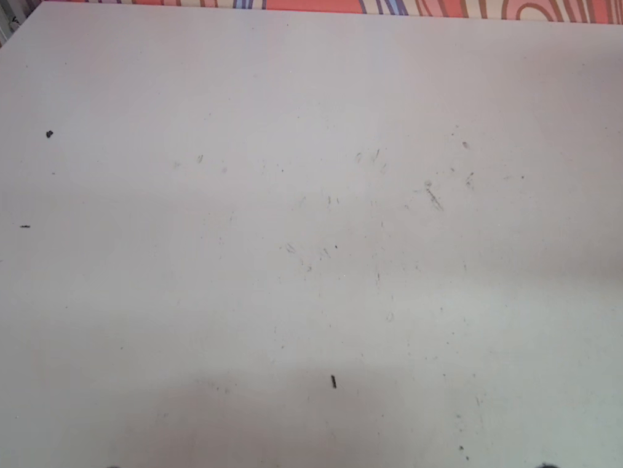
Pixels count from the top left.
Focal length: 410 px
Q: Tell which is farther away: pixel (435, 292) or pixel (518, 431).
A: pixel (435, 292)
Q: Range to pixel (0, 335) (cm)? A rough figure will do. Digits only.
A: 18
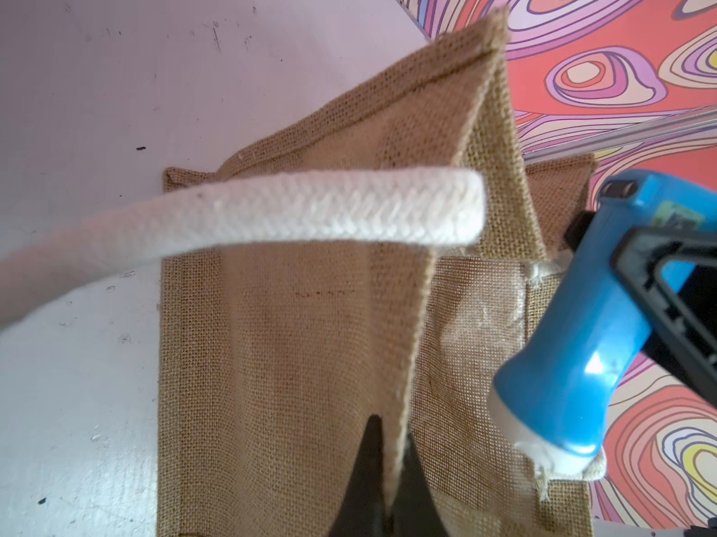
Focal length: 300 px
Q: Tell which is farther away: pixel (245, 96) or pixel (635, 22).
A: pixel (635, 22)
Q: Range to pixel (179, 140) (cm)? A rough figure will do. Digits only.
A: 23
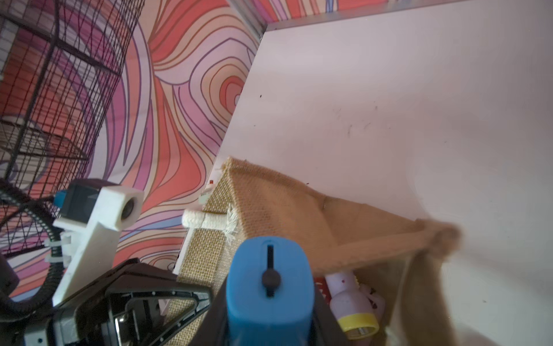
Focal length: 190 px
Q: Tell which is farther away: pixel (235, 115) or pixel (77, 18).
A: pixel (235, 115)
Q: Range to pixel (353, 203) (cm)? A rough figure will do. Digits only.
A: 31
